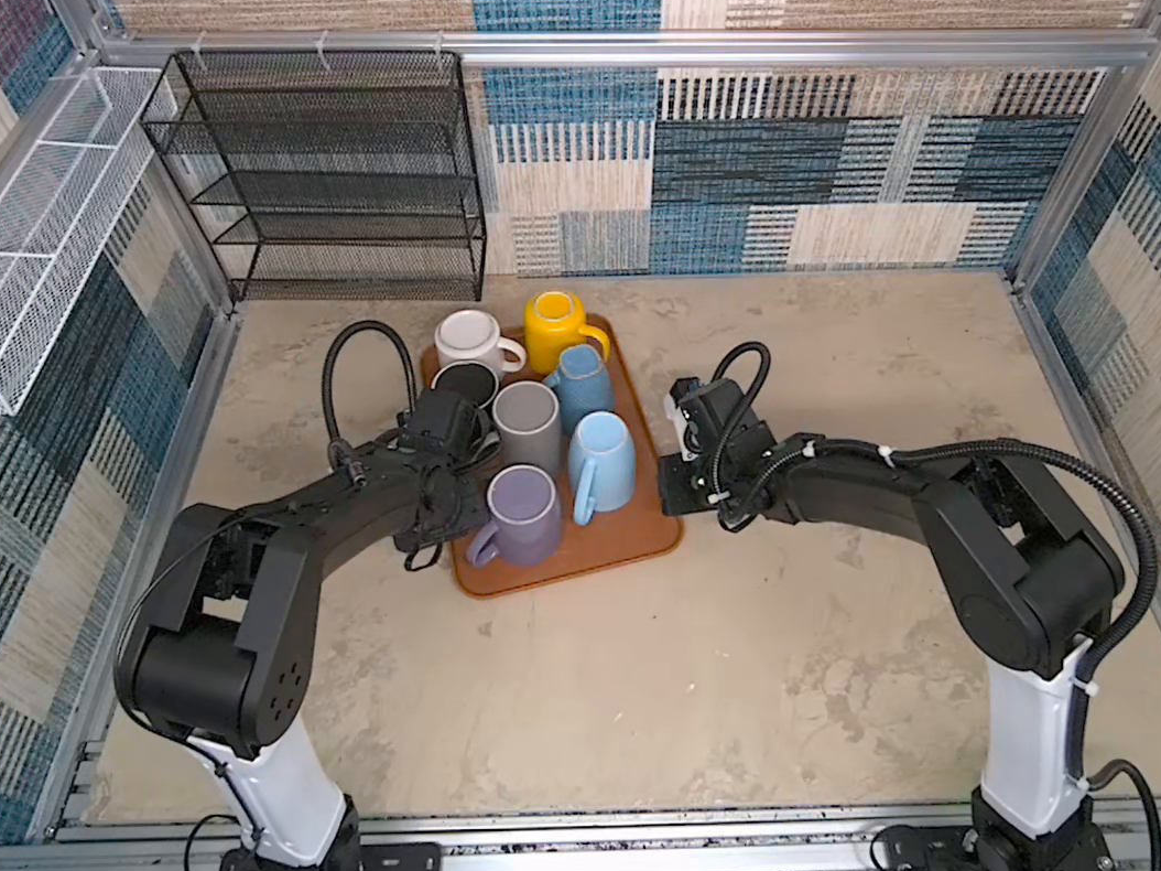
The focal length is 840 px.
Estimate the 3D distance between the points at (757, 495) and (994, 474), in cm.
20.8
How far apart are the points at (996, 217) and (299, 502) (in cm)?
105.2
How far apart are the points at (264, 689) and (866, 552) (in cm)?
69.7
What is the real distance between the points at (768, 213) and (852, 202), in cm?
11.8
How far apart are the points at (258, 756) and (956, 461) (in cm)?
49.4
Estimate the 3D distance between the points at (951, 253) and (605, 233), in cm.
52.0
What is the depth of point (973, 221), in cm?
121.0
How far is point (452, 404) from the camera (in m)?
0.796
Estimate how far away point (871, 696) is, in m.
0.857
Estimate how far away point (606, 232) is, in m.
1.213
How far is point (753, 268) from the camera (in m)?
1.271
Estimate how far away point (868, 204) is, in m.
1.191
